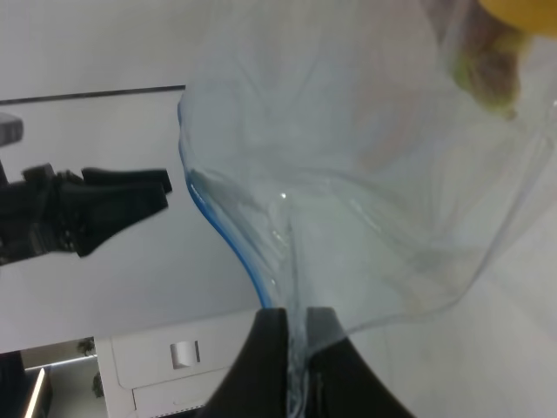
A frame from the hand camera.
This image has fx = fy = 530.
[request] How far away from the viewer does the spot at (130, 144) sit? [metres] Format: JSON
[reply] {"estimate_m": 0.542}
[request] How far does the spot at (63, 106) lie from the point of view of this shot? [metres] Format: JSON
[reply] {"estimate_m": 0.511}
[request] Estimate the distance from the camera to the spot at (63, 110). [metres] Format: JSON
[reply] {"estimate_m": 0.512}
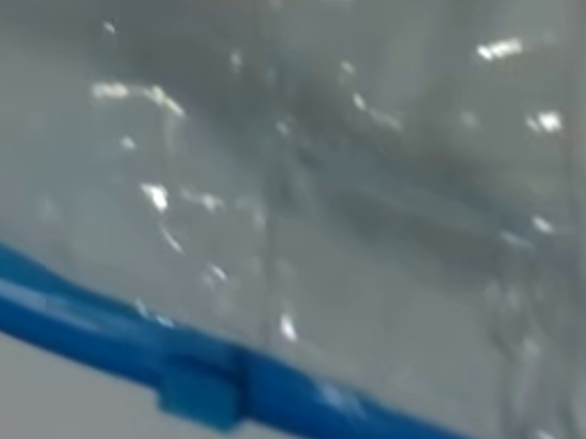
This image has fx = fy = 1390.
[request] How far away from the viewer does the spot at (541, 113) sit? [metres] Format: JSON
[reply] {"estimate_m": 0.173}
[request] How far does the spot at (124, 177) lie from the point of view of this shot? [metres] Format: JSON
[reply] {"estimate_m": 0.224}
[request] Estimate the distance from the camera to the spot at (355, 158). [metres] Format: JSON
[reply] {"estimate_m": 0.193}
